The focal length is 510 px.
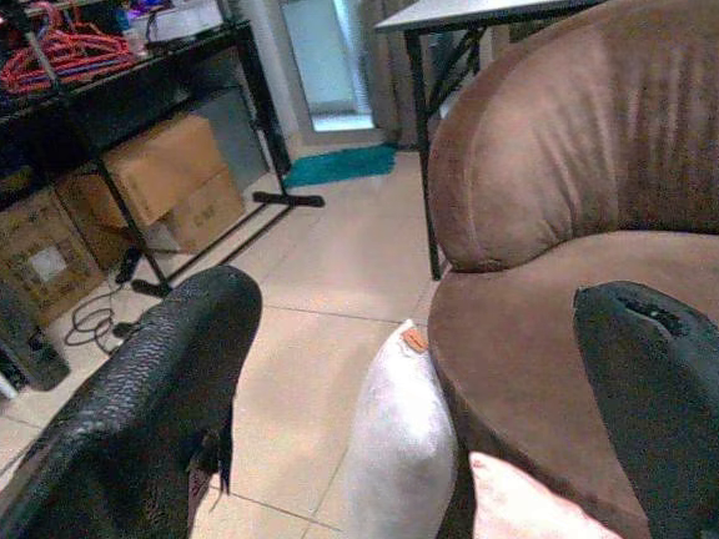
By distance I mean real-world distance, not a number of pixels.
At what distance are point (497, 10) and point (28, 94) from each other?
1.168 metres

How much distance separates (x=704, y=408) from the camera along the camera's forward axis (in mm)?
64

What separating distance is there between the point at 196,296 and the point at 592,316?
7.0 cm

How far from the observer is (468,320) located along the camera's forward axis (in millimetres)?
738

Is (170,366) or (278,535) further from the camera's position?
(278,535)

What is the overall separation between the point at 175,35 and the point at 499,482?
1.703m

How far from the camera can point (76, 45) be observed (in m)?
1.251

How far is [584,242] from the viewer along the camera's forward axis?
2.696 feet

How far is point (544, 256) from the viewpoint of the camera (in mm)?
814

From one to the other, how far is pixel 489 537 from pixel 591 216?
1.712ft

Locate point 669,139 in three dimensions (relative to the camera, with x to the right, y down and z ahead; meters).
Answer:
(0.471, -0.198, 0.748)

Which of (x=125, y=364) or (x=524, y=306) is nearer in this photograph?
(x=125, y=364)

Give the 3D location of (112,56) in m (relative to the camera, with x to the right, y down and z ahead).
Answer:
(-0.623, -0.540, 1.291)

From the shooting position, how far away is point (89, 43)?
1256mm

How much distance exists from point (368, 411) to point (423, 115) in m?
0.707

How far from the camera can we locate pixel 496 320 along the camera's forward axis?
0.712 m

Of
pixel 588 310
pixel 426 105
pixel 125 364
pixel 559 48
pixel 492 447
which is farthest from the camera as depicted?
pixel 426 105

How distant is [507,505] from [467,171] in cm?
44.8

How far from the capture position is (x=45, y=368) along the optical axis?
1367 mm

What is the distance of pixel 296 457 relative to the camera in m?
1.043

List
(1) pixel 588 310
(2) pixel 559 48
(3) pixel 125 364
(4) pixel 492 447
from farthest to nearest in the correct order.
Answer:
(2) pixel 559 48 > (4) pixel 492 447 > (1) pixel 588 310 > (3) pixel 125 364

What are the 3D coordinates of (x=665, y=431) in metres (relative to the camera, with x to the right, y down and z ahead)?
(0.044, 0.023, 0.071)
